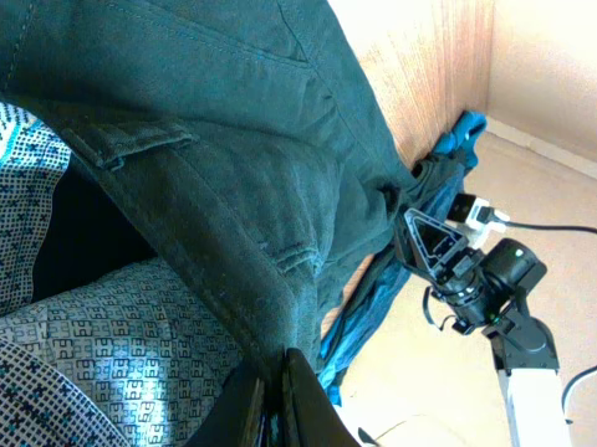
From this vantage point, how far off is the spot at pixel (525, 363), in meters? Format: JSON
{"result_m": 0.50}
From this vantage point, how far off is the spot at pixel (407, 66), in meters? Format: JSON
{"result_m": 0.38}
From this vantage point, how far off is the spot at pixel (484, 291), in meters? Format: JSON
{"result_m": 0.52}
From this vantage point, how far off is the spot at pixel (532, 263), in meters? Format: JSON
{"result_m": 0.55}
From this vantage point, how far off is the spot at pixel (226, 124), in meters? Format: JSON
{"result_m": 0.19}
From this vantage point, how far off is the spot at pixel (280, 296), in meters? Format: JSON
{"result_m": 0.10}
